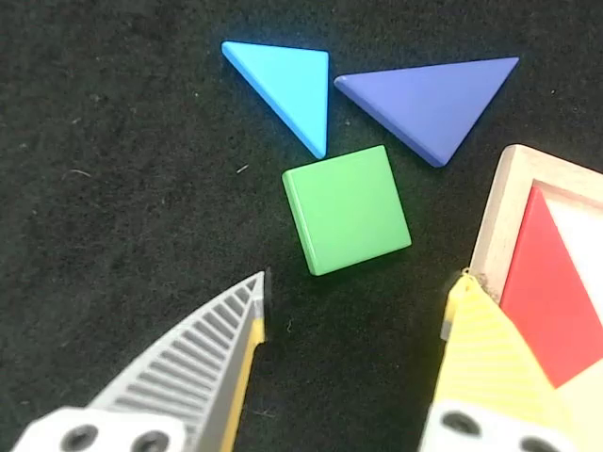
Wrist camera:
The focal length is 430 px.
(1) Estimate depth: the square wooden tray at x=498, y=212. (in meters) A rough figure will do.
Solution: 0.15
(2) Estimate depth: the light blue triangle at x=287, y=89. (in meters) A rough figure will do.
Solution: 0.14
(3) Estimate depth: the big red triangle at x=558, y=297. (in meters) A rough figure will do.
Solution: 0.15
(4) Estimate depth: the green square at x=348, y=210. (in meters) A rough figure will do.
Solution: 0.14
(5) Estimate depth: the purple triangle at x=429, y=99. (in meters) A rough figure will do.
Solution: 0.14
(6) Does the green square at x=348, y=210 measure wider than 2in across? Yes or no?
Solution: no
